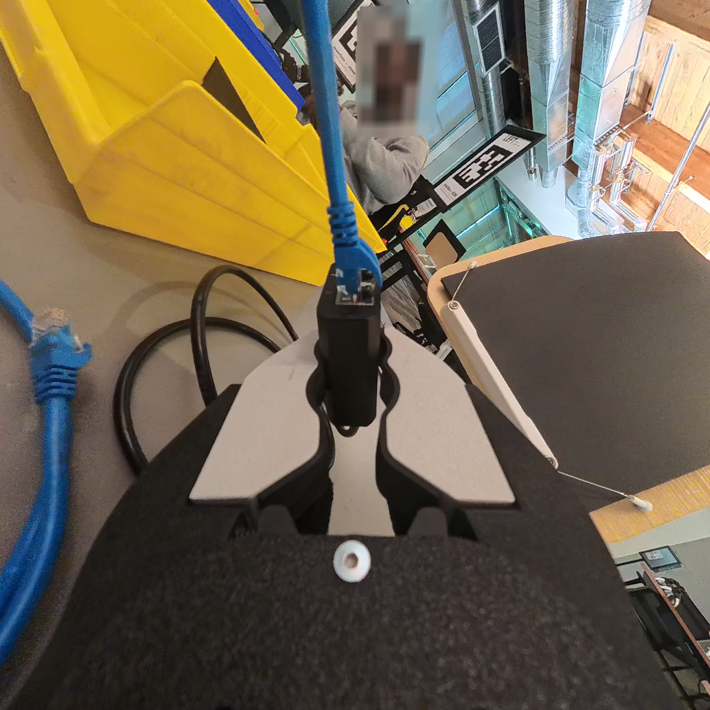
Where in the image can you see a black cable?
[199, 326]

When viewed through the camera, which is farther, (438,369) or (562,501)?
(438,369)

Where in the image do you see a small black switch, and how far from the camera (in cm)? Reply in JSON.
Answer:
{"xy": [349, 368], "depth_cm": 10.4}

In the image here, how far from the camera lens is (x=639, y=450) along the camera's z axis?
0.284m

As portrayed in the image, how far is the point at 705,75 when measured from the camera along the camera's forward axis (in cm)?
262.2

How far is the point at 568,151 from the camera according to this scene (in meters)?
4.433

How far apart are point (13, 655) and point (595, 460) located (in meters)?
0.378

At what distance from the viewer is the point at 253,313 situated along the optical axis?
259 millimetres

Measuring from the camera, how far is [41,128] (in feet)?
0.602

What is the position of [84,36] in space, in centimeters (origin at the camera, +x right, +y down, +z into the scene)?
(-21.0, -24.8, 23.1)

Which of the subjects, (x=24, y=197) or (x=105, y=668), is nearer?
(x=105, y=668)

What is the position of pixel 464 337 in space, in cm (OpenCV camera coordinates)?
(12.6, -2.0, 34.2)

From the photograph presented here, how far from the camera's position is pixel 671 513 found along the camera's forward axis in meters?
0.266

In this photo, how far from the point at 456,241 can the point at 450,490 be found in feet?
9.468

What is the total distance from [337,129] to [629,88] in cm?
534.9

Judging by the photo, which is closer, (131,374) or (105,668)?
(105,668)

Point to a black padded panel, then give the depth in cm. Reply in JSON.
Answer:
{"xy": [576, 345], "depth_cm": 34.0}

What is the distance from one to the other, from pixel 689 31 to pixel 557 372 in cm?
395.3

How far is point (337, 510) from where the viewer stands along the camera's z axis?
0.216 m

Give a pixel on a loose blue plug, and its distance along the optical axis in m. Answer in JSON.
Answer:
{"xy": [53, 345], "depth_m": 0.110}

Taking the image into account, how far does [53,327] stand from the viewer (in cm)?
11.5
